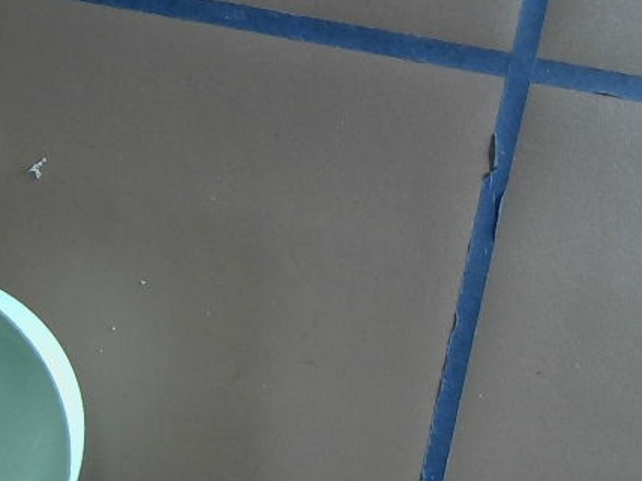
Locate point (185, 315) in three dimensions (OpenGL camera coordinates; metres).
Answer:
(-0.057, -0.032, -0.292)

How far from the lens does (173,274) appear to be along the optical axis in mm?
291

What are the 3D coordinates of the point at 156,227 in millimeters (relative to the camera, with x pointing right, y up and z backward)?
(-69, 6, -289)

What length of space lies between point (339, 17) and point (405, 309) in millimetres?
122

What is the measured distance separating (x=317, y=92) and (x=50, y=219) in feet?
0.41

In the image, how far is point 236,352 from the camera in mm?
293

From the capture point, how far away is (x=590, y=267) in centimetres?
28.6

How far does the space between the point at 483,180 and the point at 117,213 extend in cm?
15.2

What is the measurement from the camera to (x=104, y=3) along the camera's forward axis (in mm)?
282

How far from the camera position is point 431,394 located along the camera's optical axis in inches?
11.51

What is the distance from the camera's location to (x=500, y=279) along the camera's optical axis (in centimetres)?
28.8

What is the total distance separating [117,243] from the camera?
29.0cm

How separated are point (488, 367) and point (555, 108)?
0.11 m

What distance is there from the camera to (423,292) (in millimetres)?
289

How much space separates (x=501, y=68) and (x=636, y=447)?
0.17 metres

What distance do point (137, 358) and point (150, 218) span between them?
6.1 centimetres

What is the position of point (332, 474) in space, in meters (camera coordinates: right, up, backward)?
(0.005, -0.101, -0.296)

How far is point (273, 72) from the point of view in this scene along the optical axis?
0.927ft
